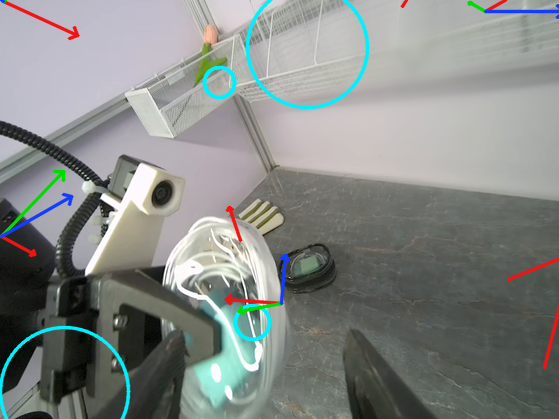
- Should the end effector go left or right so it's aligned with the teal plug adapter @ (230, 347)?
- Left
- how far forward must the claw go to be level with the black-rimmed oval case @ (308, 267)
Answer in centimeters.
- Around 30.6 centimetres
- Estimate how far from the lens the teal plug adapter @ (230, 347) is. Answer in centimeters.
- Around 13.3 centimetres
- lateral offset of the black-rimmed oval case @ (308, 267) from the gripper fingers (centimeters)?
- 8.2 centimetres right
